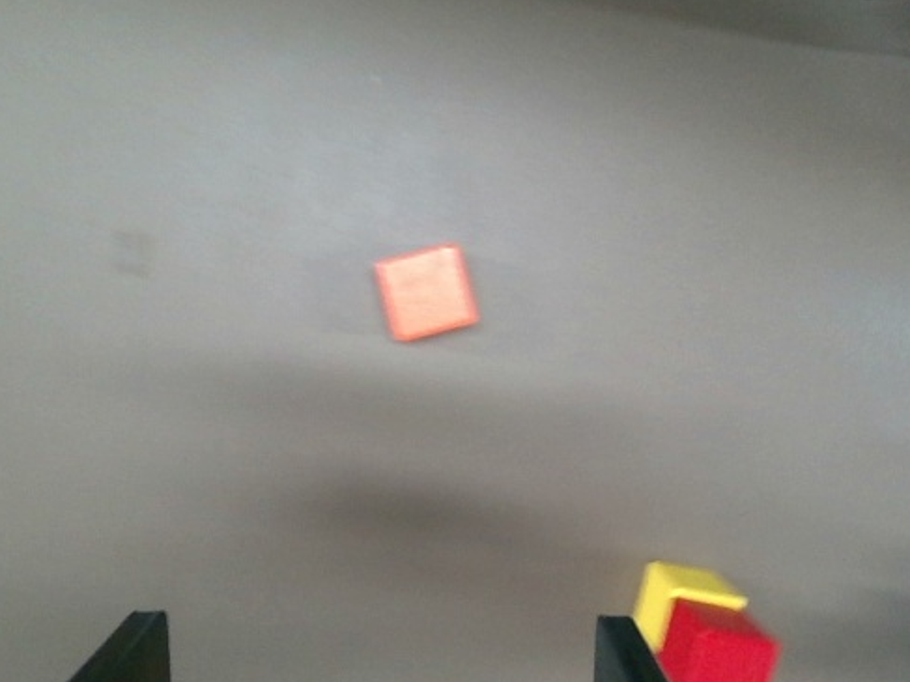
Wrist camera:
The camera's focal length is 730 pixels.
Estimate the orange cube's real width, not how big it looks in the image. 5.5 centimetres
